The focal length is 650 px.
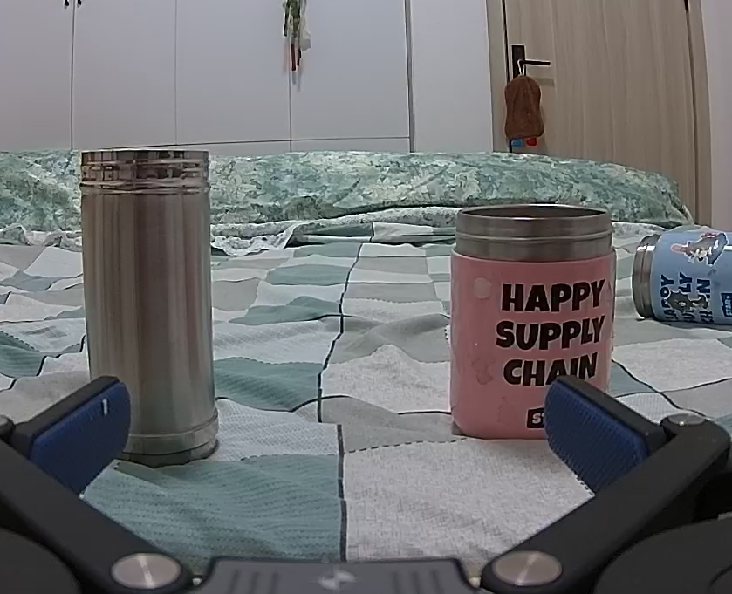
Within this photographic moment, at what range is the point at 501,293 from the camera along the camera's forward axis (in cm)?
27.9

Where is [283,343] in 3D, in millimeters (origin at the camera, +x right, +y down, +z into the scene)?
(-60, 34, 479)

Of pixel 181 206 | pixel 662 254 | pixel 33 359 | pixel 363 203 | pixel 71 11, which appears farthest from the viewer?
pixel 71 11

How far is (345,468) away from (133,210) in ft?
0.461

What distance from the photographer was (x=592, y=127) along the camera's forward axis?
2254 millimetres

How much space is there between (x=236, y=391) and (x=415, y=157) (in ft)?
2.977

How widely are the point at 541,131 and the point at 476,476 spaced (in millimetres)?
2175

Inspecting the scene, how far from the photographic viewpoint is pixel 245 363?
0.429 m

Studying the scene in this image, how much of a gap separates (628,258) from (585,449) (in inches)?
29.67

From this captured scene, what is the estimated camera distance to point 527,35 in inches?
86.21

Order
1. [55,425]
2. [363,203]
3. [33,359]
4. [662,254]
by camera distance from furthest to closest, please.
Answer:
[363,203] > [662,254] > [33,359] > [55,425]

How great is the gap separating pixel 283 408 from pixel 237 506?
0.120m

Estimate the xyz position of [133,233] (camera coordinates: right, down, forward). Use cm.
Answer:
(-9.8, -2.6, 26.3)

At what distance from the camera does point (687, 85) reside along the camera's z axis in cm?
223.4

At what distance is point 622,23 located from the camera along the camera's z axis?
218.8cm

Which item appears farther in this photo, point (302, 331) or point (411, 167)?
point (411, 167)

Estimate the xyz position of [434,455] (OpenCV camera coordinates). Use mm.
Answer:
(30, 69, 278)

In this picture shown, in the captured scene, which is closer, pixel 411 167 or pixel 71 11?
pixel 411 167

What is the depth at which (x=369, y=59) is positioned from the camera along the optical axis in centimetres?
219.0

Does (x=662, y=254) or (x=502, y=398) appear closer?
(x=502, y=398)

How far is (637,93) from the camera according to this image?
7.337ft

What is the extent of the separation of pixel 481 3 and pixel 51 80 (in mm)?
1641

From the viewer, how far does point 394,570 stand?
6.5 centimetres
